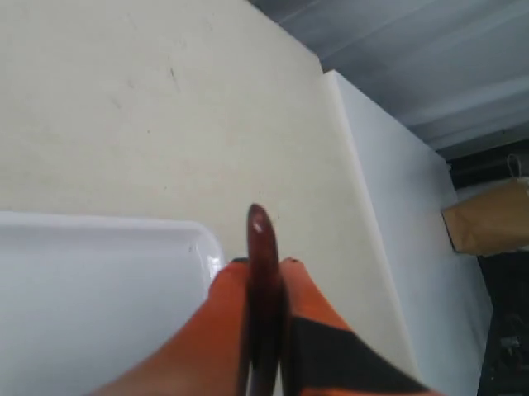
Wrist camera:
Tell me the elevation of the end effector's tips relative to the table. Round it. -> 5 inches
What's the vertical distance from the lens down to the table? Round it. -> 8 inches
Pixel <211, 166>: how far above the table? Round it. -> 0 inches
